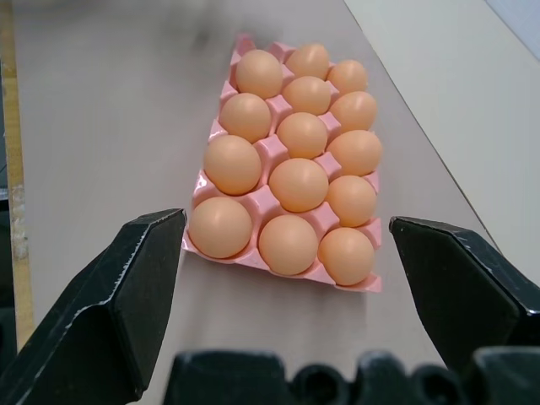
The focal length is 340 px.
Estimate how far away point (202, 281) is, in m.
0.219
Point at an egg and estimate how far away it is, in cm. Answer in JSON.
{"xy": [288, 240], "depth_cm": 20.8}
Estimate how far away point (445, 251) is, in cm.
7.6
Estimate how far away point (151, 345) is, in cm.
7.2
